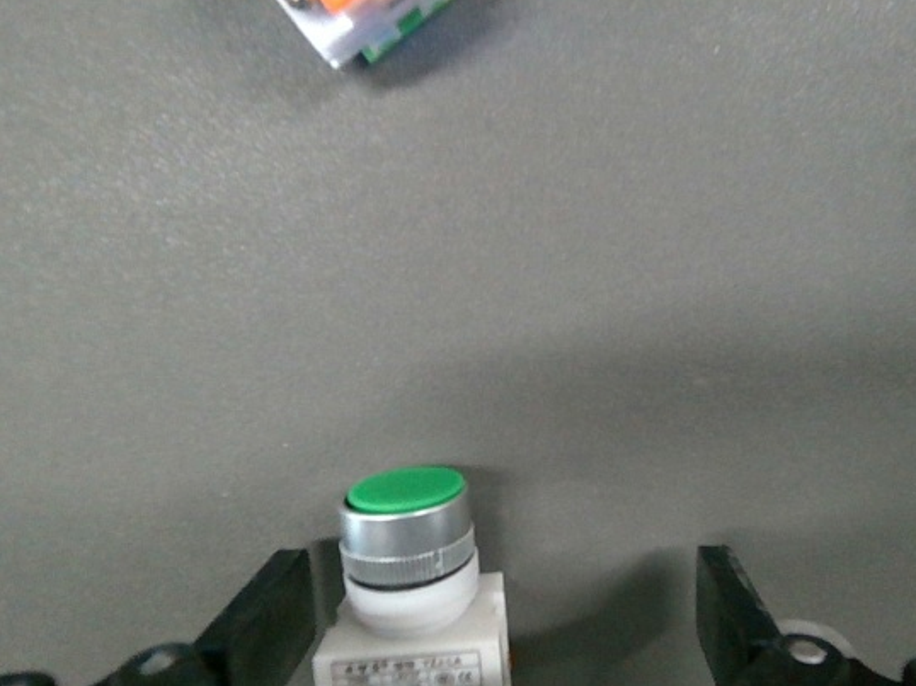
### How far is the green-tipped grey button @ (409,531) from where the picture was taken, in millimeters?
about 132 mm

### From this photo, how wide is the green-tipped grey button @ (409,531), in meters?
about 0.027 m

